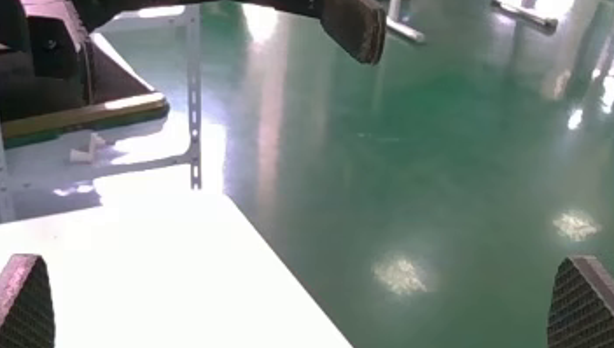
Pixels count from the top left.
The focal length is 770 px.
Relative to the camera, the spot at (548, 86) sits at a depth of 3.80 m.
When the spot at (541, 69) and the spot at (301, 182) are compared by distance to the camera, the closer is the spot at (301, 182).
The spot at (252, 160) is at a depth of 3.01 m.
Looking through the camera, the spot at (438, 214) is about 2.73 m away.
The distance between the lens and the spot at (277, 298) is 1.00 m.
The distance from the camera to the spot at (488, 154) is 3.14 m.
